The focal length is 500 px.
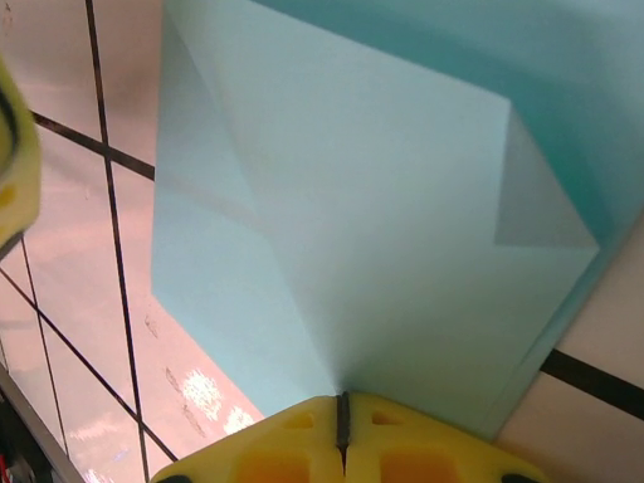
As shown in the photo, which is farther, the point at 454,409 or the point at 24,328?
the point at 24,328

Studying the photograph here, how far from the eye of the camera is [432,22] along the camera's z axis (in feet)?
0.207

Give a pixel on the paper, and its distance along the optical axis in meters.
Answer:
[398,208], 0.075 meters

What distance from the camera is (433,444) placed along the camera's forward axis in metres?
0.070

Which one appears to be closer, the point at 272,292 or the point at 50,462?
the point at 272,292

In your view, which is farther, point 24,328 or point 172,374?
point 24,328

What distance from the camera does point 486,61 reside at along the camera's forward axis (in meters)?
0.059

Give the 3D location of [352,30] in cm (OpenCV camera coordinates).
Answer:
(0.5, -3.1, 7.2)

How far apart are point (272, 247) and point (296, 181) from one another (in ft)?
0.053

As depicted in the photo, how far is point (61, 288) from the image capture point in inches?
8.14

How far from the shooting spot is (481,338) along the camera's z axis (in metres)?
0.071

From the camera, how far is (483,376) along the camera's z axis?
0.237 ft

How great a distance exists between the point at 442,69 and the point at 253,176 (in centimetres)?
4.5

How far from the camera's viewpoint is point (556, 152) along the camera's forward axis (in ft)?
0.186

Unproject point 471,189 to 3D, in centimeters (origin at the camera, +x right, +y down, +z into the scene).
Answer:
(2.0, -0.7, 6.6)

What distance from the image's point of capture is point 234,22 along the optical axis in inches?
3.51

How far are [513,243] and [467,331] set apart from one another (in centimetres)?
1.6
